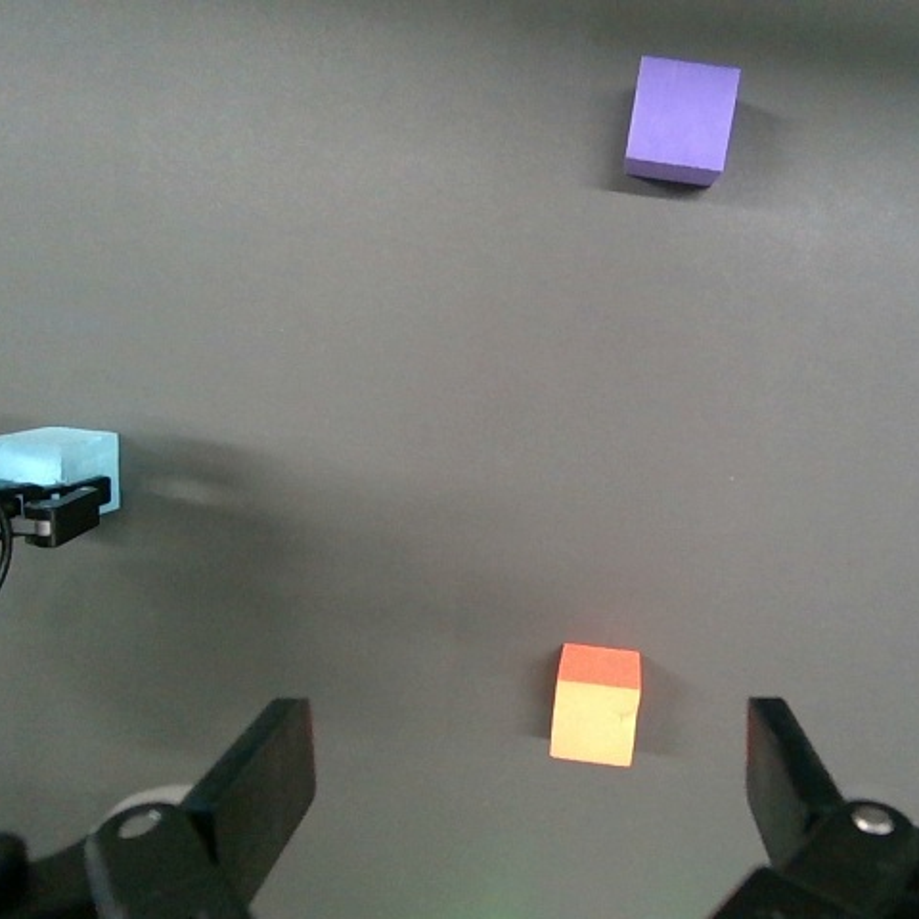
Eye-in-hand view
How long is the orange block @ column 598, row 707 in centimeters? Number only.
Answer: 8.5
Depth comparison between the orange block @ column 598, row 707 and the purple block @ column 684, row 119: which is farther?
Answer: orange block
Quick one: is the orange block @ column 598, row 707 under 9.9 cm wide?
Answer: Yes.
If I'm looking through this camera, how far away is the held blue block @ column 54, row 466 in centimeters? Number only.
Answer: 52.6
